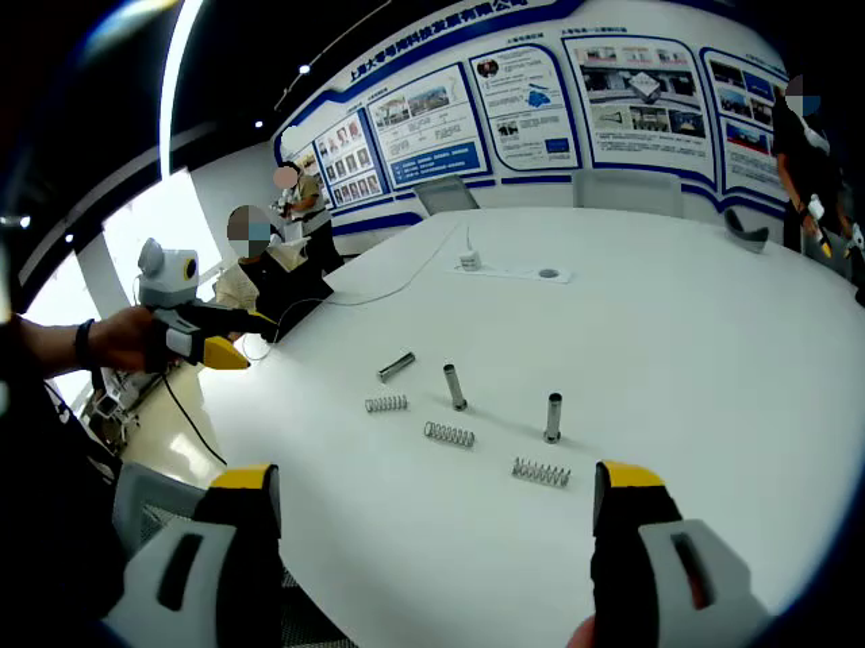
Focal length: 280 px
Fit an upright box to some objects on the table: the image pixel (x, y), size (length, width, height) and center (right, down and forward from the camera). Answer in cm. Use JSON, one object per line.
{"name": "metal pin", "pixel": [552, 434], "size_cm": [1.3, 1.3, 5.7], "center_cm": [10.5, 8.5, 22.3]}

